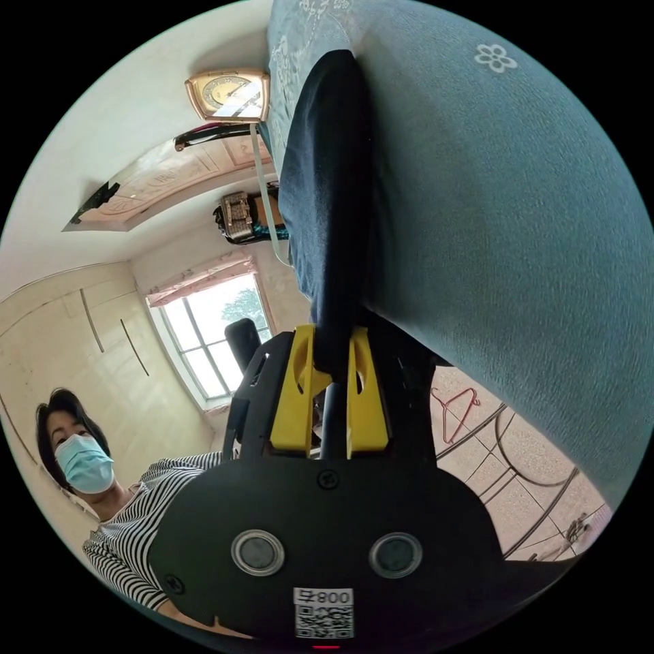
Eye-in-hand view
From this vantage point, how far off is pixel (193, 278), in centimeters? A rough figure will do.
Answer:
276
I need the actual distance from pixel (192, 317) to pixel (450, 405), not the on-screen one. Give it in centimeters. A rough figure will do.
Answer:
421
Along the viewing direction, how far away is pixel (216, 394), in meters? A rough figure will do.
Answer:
4.10
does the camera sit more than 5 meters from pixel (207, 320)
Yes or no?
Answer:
No.
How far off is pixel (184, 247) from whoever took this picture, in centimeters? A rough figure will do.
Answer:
251
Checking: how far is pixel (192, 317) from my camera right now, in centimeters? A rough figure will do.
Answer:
325
